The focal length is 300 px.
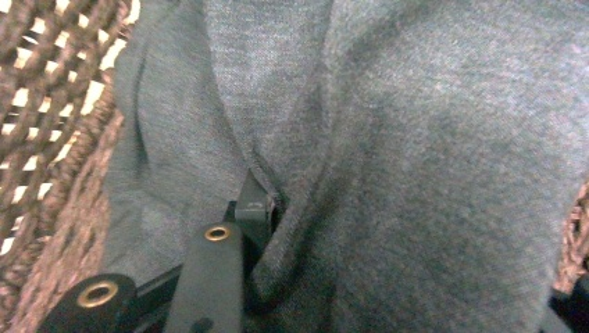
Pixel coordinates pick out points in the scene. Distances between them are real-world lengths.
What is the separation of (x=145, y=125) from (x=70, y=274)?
0.248ft

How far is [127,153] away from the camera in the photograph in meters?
0.120

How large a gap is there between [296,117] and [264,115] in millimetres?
11

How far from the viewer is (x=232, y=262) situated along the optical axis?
6.8cm

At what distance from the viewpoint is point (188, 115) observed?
0.104 metres

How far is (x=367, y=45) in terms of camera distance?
0.072m

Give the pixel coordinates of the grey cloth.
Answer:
(417, 139)

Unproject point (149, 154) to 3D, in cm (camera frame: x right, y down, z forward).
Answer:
(-5.5, -0.4, 11.4)

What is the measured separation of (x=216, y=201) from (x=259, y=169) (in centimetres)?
2.3

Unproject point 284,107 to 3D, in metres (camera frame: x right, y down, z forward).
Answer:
(-0.003, -0.017, 0.086)

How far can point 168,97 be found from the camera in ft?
0.355

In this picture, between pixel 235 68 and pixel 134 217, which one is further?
pixel 134 217

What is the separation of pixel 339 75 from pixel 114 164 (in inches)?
3.81

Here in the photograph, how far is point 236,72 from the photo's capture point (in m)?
0.091

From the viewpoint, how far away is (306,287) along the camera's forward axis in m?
0.074

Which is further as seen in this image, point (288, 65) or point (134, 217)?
point (134, 217)

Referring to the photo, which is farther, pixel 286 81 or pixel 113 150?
pixel 113 150

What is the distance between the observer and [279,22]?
0.289 ft
